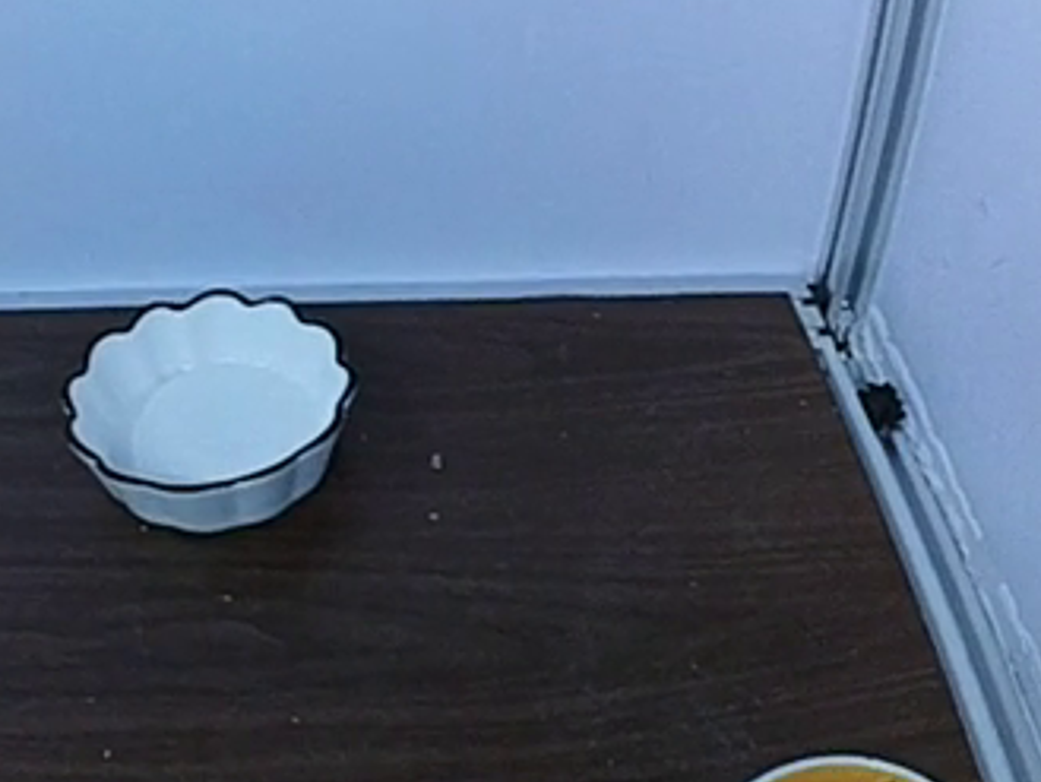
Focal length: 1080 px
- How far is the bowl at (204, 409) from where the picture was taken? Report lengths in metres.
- I'd say 0.524 m.
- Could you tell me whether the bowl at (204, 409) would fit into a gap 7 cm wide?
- no
